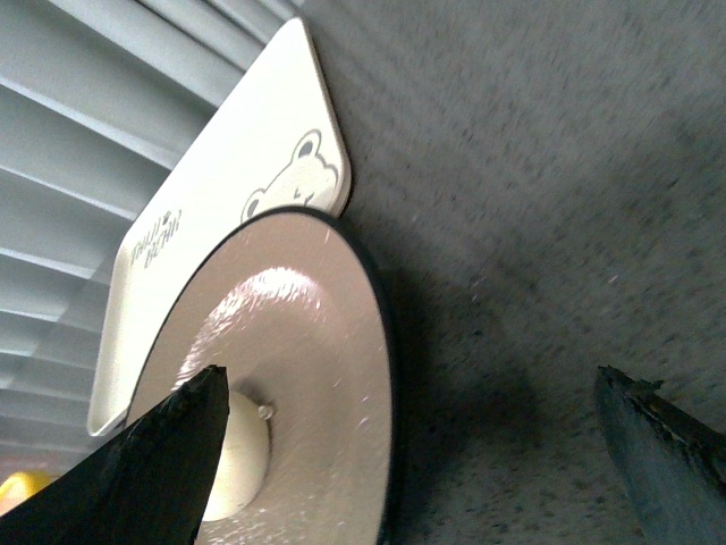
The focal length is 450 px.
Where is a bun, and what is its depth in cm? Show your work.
Location: (241, 464)
Endpoints: (231, 515), (254, 402)
Size in the image = sqrt((254 - 231)^2 + (515 - 402)^2) = 115 px
Physical size: about 5.0 cm
Distance from the camera = focal length * physical size / size in the image = 450 * 5.0 / 115 = 19.6 cm
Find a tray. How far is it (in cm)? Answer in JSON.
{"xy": [227, 216], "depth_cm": 38.2}
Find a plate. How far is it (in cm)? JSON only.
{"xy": [305, 342], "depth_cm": 21.4}
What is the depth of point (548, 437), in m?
0.144
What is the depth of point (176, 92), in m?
0.527
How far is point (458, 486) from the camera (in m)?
0.160
